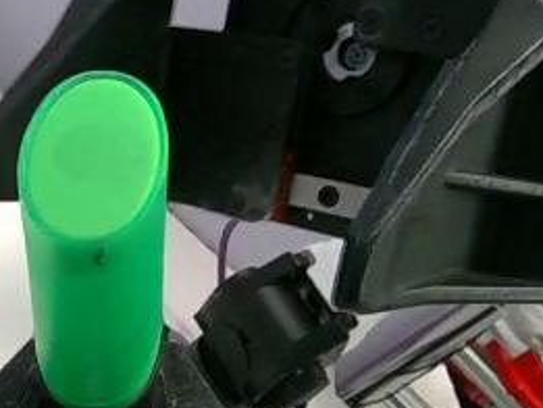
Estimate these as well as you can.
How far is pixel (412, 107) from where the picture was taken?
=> Maybe 225 mm.
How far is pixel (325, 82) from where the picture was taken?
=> Maybe 234 mm.
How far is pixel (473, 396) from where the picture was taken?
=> Maybe 1495 mm.
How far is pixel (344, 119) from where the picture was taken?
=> Maybe 233 mm.
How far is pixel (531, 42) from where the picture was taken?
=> Maybe 168 mm.
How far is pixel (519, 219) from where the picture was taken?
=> Maybe 198 mm.
